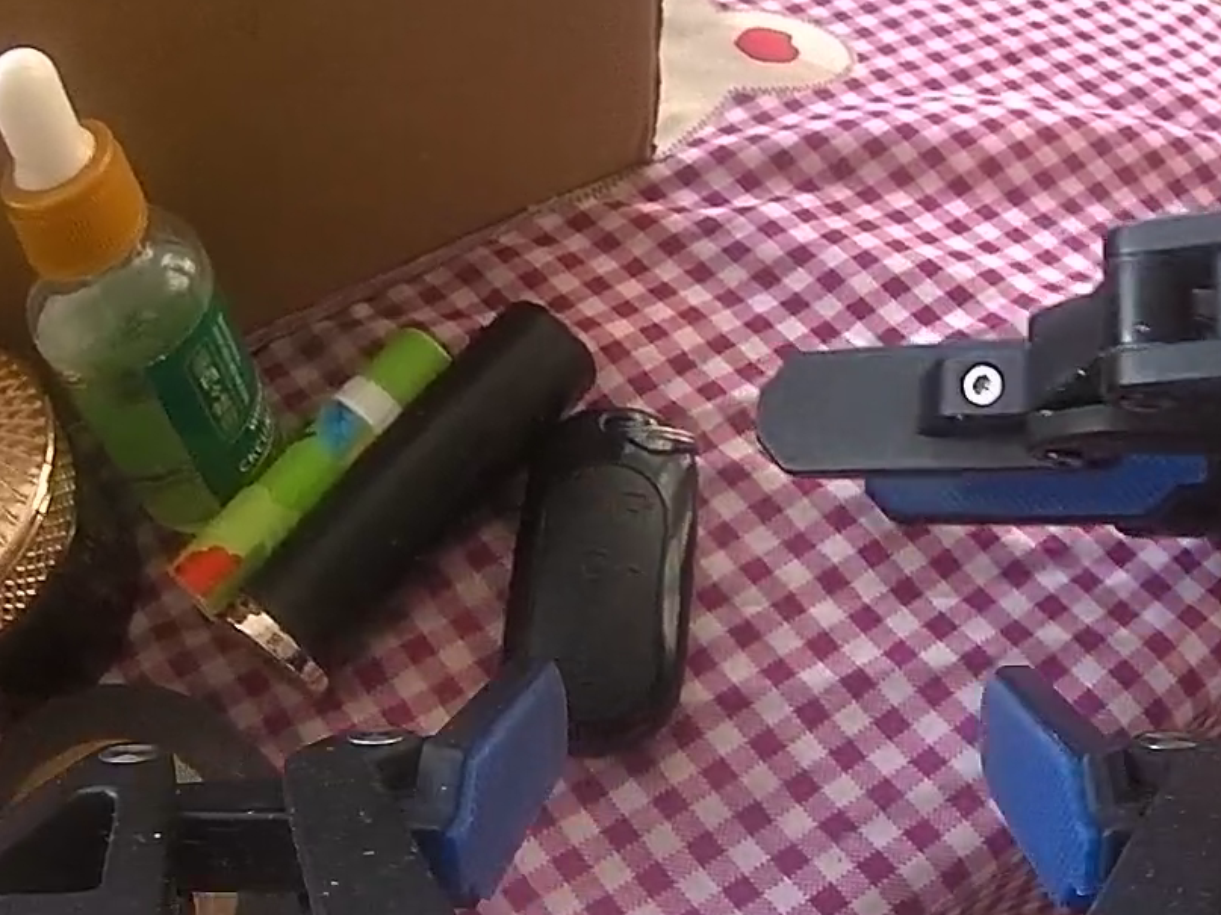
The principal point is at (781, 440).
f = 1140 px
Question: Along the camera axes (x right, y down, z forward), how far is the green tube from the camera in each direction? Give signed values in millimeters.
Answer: (-78, 8, 177)

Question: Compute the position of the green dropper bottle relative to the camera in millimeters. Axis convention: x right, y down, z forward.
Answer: (-91, -15, 146)

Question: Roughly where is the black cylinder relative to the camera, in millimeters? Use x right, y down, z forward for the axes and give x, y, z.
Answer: (-54, 9, 174)

